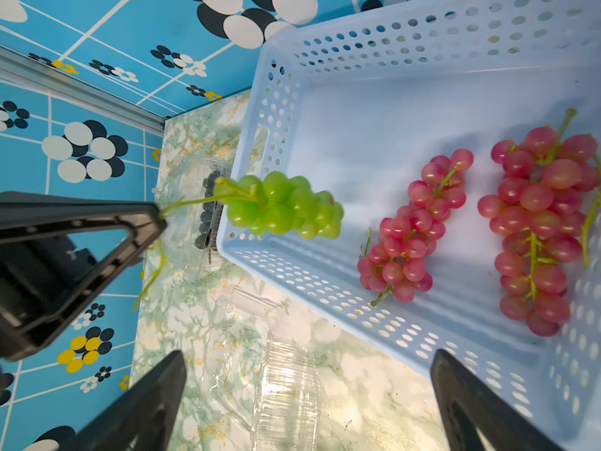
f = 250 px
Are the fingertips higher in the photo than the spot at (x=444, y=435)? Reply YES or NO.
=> YES
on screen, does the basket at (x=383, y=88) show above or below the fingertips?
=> above
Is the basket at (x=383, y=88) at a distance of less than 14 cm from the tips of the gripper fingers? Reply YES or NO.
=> NO
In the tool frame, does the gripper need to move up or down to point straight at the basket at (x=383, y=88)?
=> up
